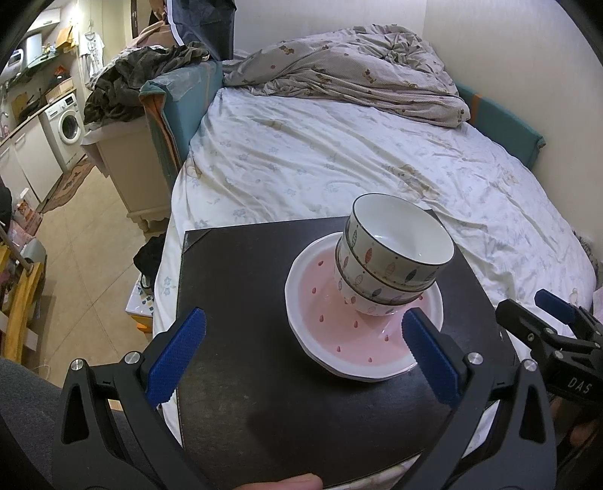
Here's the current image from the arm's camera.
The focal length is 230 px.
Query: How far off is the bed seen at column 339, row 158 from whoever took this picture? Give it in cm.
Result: The distance from the camera to the bed seen at column 339, row 158 is 53.2 centimeters.
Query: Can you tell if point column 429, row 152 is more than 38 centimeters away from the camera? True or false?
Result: True.
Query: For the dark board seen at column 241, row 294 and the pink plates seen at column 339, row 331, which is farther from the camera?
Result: Of the dark board seen at column 241, row 294 and the pink plates seen at column 339, row 331, the more remote from the camera is the dark board.
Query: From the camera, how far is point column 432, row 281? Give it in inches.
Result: Point column 432, row 281 is at a depth of 7.5 inches.
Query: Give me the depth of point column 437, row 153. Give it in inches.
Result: Relative to the camera, point column 437, row 153 sits at a depth of 24.0 inches.
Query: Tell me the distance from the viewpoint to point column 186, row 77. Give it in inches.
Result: The estimated depth of point column 186, row 77 from the camera is 16.3 inches.
